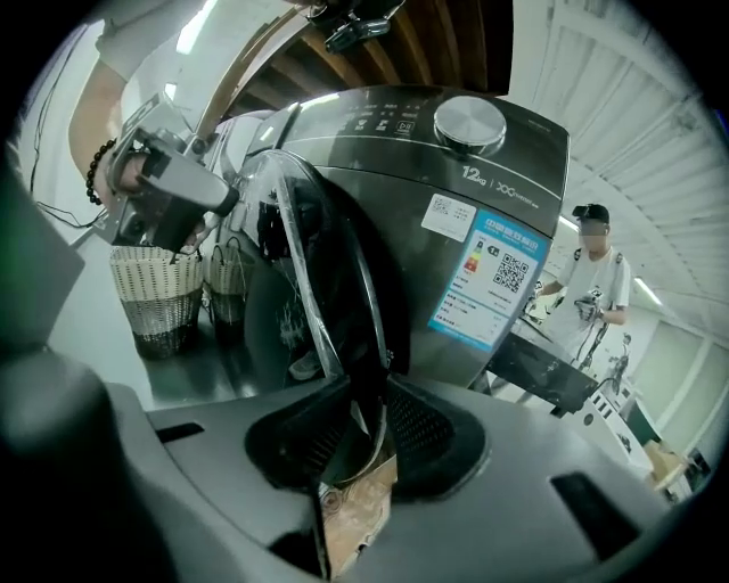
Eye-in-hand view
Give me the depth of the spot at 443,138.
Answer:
11.9 cm
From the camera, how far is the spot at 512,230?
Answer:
11.3 cm
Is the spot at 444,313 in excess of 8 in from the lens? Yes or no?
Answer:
no
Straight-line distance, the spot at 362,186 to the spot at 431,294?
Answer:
12.8 cm
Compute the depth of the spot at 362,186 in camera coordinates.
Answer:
16.3 cm
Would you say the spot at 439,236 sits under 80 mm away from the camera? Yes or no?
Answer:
no
